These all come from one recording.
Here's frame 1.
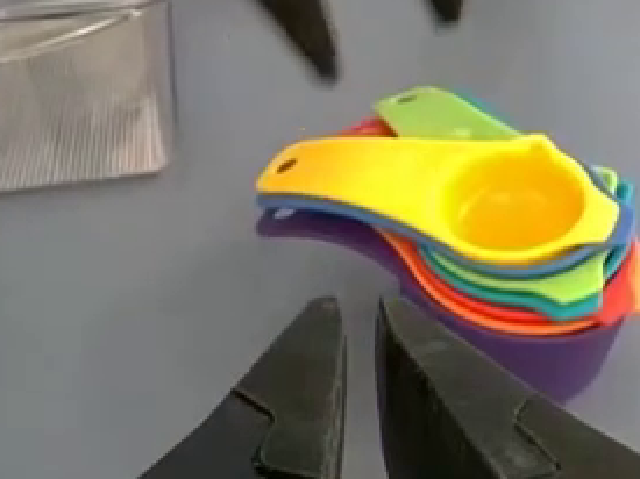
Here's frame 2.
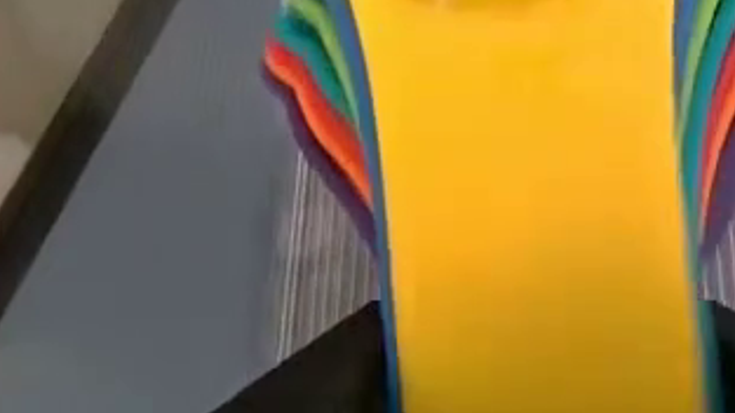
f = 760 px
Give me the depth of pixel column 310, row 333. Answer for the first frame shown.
9.2 centimetres

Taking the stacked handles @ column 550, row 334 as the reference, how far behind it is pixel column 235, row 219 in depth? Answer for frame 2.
11.7 centimetres

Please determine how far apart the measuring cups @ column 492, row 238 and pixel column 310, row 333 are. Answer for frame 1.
17.8 centimetres

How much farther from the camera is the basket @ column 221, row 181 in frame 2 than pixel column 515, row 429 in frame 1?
13.6 centimetres

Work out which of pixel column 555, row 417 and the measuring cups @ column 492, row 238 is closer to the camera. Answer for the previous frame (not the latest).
pixel column 555, row 417

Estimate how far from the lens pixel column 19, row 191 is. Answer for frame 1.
38.6 centimetres

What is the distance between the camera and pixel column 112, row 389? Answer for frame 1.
29.6 centimetres

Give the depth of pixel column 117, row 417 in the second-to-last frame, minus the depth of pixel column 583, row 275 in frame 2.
20.5 centimetres

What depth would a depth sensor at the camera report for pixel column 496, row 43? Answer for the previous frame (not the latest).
47.7 centimetres

